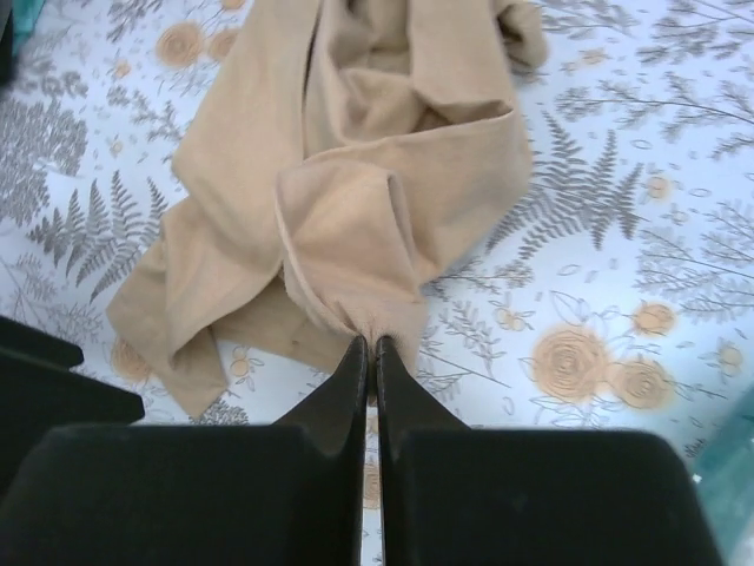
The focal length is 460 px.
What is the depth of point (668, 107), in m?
0.287
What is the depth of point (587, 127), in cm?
29.4
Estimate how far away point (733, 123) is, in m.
0.279
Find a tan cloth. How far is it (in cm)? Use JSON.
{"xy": [409, 146], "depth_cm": 23.5}
